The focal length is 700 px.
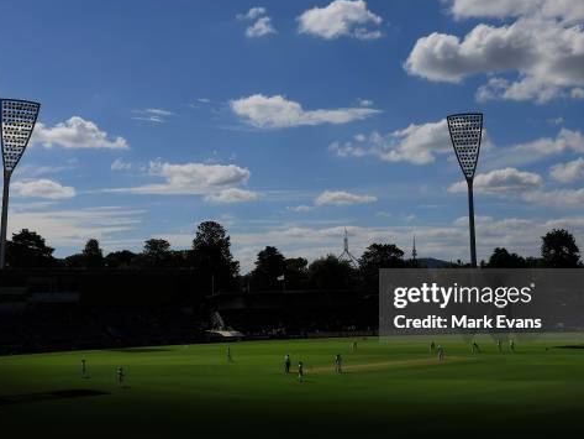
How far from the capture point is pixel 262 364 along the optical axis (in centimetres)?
5762

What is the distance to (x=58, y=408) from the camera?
109 ft

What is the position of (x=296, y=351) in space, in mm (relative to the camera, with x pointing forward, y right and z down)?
(73165, 521, 13741)

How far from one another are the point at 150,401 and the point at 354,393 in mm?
10455

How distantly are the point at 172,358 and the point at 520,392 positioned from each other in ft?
132

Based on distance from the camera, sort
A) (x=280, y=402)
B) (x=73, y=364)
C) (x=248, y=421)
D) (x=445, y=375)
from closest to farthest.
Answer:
(x=248, y=421) → (x=280, y=402) → (x=445, y=375) → (x=73, y=364)

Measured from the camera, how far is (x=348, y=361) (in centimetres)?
5811

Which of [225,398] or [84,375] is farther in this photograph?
[84,375]

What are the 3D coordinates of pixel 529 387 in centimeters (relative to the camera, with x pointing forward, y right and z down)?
(3730, 1269, 899)

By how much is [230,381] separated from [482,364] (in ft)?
63.8

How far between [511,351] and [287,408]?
38.3m

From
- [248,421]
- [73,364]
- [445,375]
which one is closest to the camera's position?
[248,421]

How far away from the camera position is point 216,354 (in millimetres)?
72013

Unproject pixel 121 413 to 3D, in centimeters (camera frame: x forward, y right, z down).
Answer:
(3116, -749, 853)

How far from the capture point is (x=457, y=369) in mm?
48366

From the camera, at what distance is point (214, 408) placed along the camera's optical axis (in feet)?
106

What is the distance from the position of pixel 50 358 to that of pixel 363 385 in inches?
1683

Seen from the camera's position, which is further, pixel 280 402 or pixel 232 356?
pixel 232 356

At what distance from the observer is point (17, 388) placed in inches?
1662

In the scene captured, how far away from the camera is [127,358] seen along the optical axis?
2721 inches

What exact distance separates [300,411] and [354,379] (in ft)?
44.4

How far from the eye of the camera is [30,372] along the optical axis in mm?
53970

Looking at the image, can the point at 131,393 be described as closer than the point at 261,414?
No
